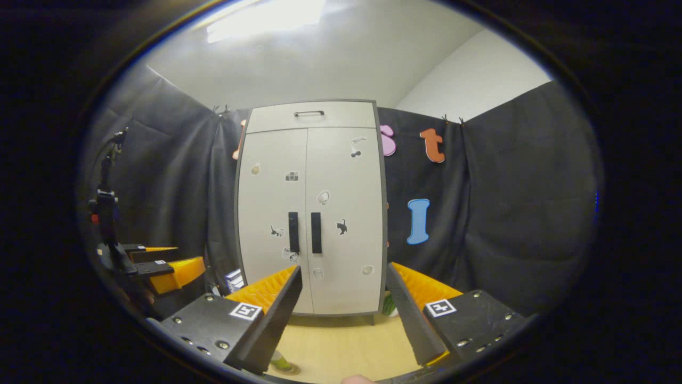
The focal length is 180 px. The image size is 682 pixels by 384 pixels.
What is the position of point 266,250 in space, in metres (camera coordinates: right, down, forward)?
(-0.266, 0.219, 0.530)

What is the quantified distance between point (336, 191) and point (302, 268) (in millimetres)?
322

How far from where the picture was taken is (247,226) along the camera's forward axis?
53.5 cm

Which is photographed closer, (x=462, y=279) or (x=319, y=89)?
(x=462, y=279)

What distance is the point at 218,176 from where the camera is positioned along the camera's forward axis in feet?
2.803

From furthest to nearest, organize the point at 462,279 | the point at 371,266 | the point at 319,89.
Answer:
1. the point at 319,89
2. the point at 462,279
3. the point at 371,266

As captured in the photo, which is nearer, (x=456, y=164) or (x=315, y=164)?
(x=315, y=164)

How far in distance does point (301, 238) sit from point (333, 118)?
0.514 m

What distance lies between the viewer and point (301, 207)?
21.54 inches

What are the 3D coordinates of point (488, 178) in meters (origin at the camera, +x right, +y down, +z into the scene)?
(0.996, -0.131, 0.837)

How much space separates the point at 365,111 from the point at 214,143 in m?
0.968

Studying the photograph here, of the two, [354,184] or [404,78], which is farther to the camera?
[404,78]

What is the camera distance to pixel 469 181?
0.998 meters

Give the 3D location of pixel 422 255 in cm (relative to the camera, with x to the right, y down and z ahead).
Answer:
(52.0, 43.5, 94.8)

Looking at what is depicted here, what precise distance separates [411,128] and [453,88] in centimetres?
98.2

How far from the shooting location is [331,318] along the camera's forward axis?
57.0 cm

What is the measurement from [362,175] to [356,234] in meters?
0.223

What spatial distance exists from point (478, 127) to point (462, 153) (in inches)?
11.61

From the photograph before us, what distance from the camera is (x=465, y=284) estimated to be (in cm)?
87.1

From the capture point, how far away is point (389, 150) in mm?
963

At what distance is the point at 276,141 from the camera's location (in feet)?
1.869

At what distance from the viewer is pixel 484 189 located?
0.870m

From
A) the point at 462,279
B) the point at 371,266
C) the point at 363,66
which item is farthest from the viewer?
the point at 363,66
